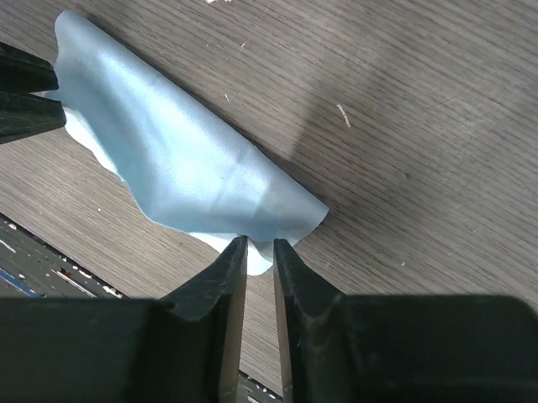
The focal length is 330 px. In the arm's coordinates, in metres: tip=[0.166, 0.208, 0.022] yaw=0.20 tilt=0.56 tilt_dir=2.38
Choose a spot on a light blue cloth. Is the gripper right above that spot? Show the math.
Light blue cloth: at (193, 174)
Spot straight below the gripper: (263, 239)
Error right in the image ≈ -0.034 m
Error up in the image ≈ 0.028 m
Image right, in the arm's axes = (cos(yaw), sin(yaw)) = (cos(0.20), sin(0.20)) = (0.980, 0.199)
Image up, in the arm's axes = (-sin(yaw), cos(yaw)) = (-0.199, 0.980)
Move = error right × image right + error up × image up = -0.034 × (0.980, 0.199) + 0.028 × (-0.199, 0.980) = (-0.039, 0.021) m
New position = tip + move = (0.166, 0.208) + (-0.039, 0.021) = (0.127, 0.229) m
Distance to move = √((-0.039)² + 0.021²) = 0.044 m
Lined up (within 0.02 m)? 0.044 ≥ 0.02, so no
